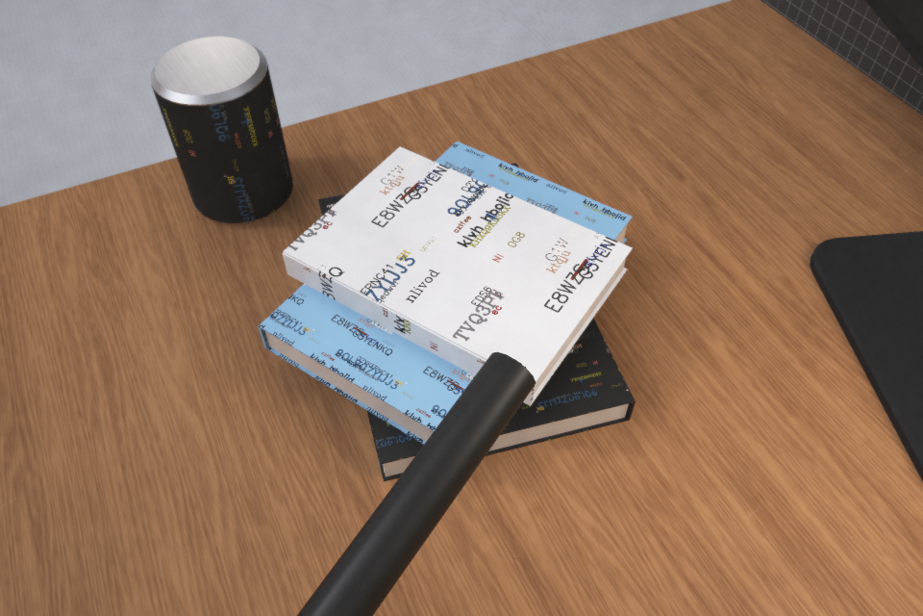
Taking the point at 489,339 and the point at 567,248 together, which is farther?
the point at 567,248

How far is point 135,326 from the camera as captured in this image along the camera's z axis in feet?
1.660

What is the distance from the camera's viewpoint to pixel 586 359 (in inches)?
18.25

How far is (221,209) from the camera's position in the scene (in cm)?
55.0

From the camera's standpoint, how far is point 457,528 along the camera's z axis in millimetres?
418

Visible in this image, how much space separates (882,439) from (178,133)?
1.540 feet

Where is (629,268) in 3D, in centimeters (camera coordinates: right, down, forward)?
(11.6, -2.7, 53.9)

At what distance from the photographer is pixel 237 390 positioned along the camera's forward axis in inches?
18.68

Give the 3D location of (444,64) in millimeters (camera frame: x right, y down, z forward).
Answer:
(-42, -604, 1948)

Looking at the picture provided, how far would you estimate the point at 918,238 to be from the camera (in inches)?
21.37

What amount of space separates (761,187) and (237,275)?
0.390m

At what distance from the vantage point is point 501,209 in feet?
1.594

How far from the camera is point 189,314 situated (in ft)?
1.682

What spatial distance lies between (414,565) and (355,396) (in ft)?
0.322

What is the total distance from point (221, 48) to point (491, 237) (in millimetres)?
222

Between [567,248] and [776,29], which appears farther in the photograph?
[776,29]

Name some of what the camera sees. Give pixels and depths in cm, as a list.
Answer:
- book (460, 266): 45.5 cm
